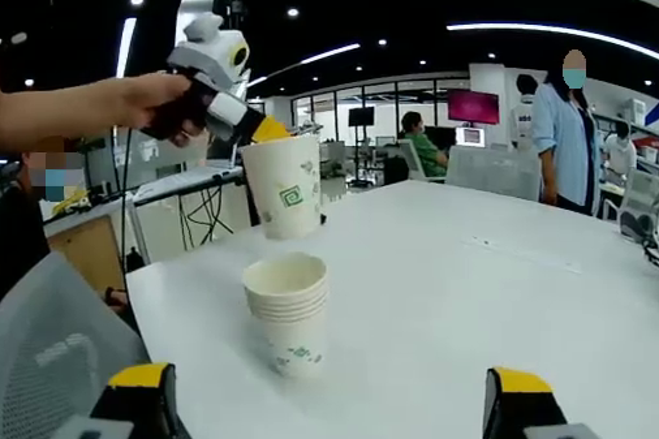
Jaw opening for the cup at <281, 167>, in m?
0.057 metres
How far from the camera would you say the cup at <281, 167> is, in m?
0.206 metres
